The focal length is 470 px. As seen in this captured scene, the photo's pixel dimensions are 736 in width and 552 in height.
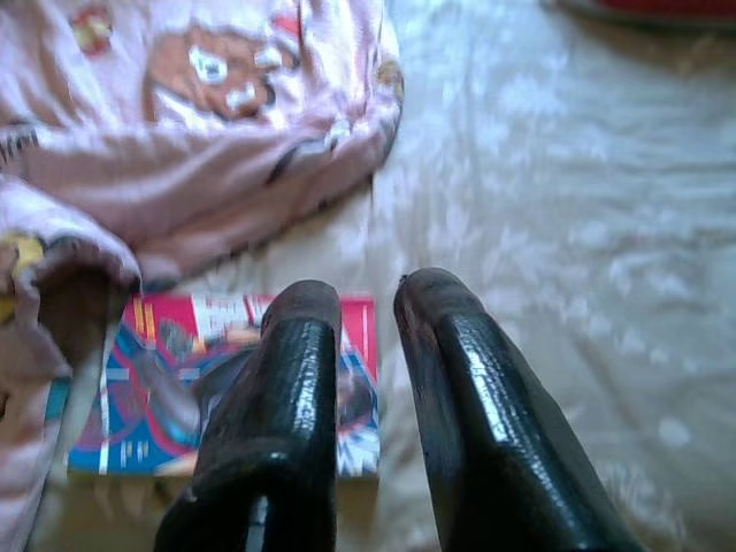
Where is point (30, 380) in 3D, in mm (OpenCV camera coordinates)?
(-240, 78, 328)

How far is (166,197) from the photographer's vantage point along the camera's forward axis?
40.9 cm

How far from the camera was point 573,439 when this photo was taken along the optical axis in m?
0.061

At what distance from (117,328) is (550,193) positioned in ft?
1.452

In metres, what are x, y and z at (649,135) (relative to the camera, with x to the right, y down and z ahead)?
(0.353, -0.169, 0.575)

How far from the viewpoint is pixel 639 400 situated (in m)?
0.363

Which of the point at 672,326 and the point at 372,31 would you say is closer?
the point at 672,326

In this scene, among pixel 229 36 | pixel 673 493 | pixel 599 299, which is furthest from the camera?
pixel 229 36

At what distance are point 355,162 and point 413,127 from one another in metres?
0.124

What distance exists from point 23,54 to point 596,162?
0.728m

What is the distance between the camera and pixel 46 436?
1.044 ft

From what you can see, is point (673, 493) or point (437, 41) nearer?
point (673, 493)

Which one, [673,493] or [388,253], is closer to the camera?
[673,493]

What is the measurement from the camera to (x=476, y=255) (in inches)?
17.61

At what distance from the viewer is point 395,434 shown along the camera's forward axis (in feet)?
1.113

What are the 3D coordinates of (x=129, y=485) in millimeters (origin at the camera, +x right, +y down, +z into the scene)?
(-161, 146, 310)

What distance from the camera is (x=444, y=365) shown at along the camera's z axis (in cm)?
6.7

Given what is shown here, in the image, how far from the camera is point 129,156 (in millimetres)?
408

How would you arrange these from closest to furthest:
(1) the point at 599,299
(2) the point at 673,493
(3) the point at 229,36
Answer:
(2) the point at 673,493
(1) the point at 599,299
(3) the point at 229,36

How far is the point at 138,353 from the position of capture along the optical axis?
1.186ft

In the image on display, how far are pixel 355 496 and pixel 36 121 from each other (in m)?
0.522

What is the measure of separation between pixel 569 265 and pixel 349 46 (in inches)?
16.29

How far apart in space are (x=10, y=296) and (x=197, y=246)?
15.0 cm
